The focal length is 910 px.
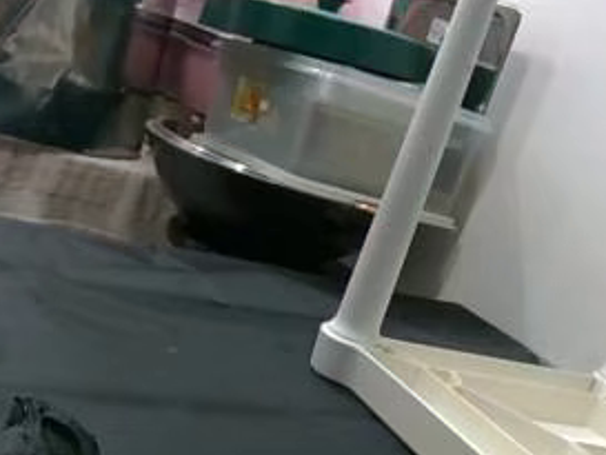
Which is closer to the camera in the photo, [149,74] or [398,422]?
[398,422]

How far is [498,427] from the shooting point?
619mm

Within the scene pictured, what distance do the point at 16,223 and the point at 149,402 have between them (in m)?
0.310

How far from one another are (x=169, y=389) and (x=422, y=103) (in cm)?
28.7

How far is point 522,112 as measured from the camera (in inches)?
41.70

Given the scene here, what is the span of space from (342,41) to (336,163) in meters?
0.136

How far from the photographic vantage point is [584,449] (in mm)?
643

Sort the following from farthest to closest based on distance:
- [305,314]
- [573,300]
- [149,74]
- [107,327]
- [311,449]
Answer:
1. [149,74]
2. [573,300]
3. [305,314]
4. [107,327]
5. [311,449]

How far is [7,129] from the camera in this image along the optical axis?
1157mm

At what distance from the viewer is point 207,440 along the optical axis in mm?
510

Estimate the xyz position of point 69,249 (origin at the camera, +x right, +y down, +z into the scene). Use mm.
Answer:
(-196, 20, 762)

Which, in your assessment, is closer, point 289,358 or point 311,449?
point 311,449

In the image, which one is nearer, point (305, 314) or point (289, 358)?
point (289, 358)

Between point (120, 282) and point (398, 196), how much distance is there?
0.233m

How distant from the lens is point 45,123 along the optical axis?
118.7 centimetres

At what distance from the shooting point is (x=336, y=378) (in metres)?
0.686

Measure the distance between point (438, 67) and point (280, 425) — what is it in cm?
28.7

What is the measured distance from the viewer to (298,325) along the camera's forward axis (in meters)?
0.784

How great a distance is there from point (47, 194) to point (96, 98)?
0.480 feet

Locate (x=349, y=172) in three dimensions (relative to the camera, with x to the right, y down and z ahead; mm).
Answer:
(54, -61, 1032)

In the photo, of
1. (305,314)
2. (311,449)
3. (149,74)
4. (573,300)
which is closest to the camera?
(311,449)

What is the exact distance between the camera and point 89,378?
532mm

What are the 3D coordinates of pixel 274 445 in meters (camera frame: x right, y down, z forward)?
(-0.017, 0.133, 0.536)
